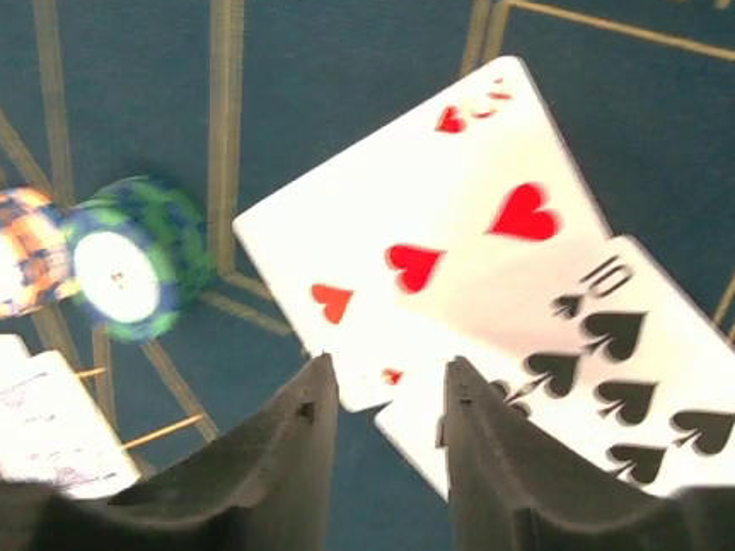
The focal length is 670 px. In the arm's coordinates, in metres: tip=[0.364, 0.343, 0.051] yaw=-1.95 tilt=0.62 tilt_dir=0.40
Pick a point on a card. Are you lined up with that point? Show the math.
Card: pixel (362, 234)
Going straight down, the gripper lands at: (430, 327)
Gap right in the image ≈ -0.018 m
Gap up in the image ≈ 0.022 m
Image right, in the arm's axes = (cos(yaw), sin(yaw)) = (cos(-1.95), sin(-1.95)) = (-0.370, -0.929)
Image up, in the arm's axes = (-sin(yaw), cos(yaw)) = (0.929, -0.370)
Move = gap right · image right + gap up · image up = -0.018 · (-0.370, -0.929) + 0.022 · (0.929, -0.370) = (0.027, 0.009) m
Goal = tip + move = (0.364, 0.343) + (0.027, 0.009) = (0.391, 0.352) m
Distance to move = √(0.027² + 0.009²) = 0.028 m
Lined up (within 0.02 m)? 0.028 ≥ 0.02, so no
